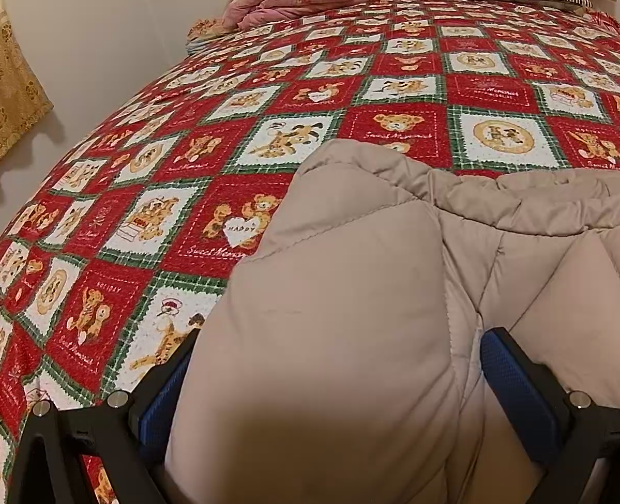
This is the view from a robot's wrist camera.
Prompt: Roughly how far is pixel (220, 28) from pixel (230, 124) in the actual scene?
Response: approximately 136.3cm

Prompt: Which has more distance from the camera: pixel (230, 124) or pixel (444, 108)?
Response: pixel (230, 124)

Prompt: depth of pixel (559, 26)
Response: approximately 45.2cm

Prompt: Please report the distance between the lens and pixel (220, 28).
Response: approximately 122.7cm

